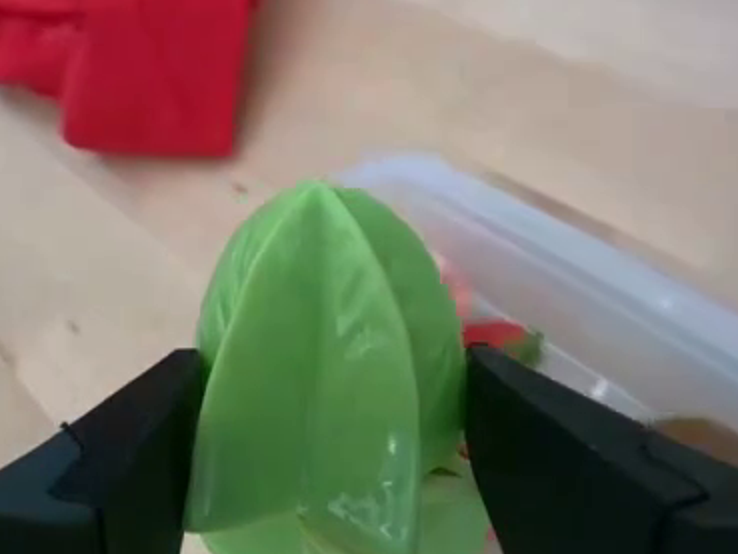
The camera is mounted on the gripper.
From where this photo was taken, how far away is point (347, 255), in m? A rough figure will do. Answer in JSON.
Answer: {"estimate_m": 0.09}
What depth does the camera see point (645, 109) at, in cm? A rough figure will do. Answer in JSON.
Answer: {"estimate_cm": 23}
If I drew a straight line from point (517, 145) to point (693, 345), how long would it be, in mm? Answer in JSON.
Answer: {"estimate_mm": 86}
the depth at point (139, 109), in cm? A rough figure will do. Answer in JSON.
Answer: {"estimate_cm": 27}
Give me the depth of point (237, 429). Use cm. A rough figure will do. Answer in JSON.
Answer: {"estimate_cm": 9}
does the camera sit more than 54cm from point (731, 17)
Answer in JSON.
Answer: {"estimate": false}
